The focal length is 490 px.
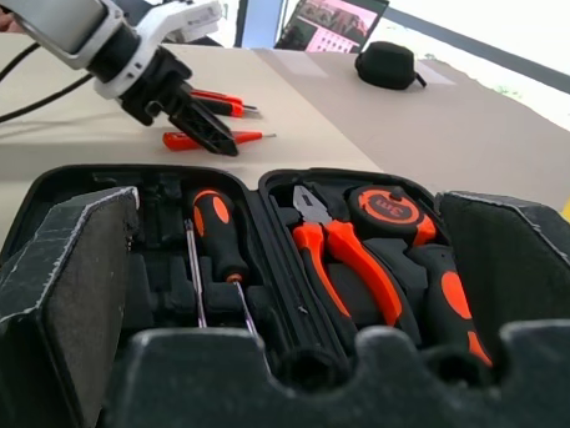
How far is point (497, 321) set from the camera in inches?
3.31

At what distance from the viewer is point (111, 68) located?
1.169ft

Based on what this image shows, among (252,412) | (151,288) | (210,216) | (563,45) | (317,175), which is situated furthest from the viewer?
(563,45)

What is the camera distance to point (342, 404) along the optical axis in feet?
0.146

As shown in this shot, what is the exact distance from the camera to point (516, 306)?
7.8 centimetres

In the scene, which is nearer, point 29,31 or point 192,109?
point 29,31

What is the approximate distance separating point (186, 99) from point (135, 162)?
0.218ft

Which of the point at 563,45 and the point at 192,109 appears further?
the point at 563,45

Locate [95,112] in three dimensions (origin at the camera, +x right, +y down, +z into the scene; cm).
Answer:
(-18.2, -9.8, 46.1)

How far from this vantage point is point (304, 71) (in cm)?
70.5

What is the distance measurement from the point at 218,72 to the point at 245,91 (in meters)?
0.063

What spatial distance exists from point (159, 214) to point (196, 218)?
24 millimetres

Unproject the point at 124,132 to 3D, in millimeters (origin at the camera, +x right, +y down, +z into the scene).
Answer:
(-145, -74, 436)

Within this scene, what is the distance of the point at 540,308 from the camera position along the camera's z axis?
7.2cm

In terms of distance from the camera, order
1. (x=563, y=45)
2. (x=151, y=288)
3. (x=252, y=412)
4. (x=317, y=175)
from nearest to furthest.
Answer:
(x=252, y=412) → (x=151, y=288) → (x=317, y=175) → (x=563, y=45)

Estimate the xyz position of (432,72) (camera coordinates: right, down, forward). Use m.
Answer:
(0.246, -0.237, 0.827)

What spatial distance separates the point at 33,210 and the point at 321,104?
0.397m

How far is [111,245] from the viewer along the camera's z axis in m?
0.084

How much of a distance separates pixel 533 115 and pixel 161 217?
618 millimetres

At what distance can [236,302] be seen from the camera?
25.8 cm

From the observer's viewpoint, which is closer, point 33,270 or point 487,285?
point 33,270

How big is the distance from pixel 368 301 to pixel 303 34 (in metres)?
0.994

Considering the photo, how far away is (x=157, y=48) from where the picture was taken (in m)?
0.372
